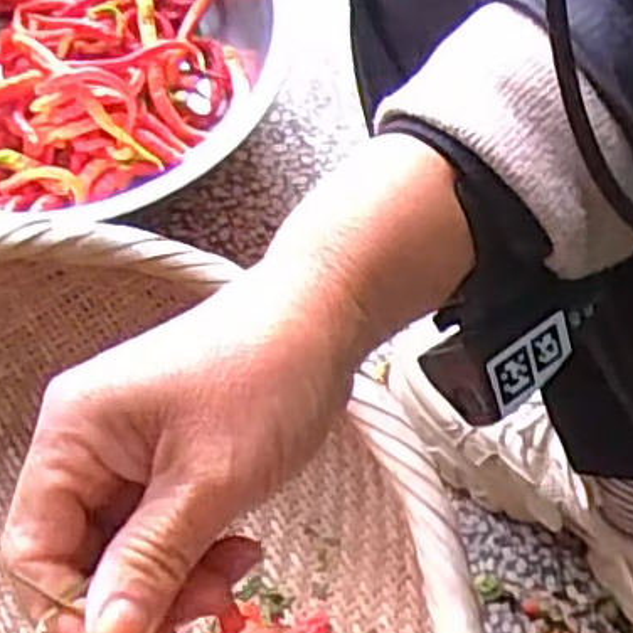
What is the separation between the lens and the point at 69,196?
74.0cm

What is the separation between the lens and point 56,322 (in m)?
0.656

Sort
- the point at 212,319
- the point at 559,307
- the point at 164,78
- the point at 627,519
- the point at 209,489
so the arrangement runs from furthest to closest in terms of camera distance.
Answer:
1. the point at 164,78
2. the point at 627,519
3. the point at 559,307
4. the point at 212,319
5. the point at 209,489

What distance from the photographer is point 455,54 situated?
1.007ft

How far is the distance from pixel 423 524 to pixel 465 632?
0.185 ft

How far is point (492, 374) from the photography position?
1.019ft

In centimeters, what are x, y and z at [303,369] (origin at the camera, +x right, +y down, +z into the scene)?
(-0.3, 1.4, 25.4)

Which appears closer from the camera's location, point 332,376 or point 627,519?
point 332,376

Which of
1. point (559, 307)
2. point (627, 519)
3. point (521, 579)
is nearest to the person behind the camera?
point (559, 307)

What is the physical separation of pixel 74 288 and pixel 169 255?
0.093 metres

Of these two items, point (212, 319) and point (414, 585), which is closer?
point (212, 319)

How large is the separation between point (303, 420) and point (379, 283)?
46 millimetres

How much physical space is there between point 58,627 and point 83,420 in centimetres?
5.1

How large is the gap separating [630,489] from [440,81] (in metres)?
0.319

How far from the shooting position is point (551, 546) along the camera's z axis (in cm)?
65.4

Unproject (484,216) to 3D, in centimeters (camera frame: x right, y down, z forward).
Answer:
(4.9, -2.9, 28.2)

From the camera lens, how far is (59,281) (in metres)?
0.648

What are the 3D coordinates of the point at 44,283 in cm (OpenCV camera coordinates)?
(-18.6, -2.2, 64.8)

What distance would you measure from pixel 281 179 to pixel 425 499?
335 millimetres

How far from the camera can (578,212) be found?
0.951 feet

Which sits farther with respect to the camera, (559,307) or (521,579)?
(521,579)

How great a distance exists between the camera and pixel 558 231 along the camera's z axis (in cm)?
28.4

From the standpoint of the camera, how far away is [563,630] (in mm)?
628
